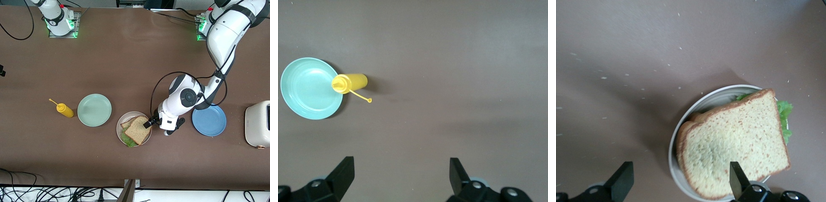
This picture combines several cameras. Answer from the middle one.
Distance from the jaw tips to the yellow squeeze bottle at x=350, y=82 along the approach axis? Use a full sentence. In the pointing direction, the distance still to close between the jaws and the yellow squeeze bottle at x=350, y=82 is 24.6cm.
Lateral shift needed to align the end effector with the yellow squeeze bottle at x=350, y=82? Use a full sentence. Lining my fingers up with the yellow squeeze bottle at x=350, y=82 takes a sideways move of 14.3cm left.
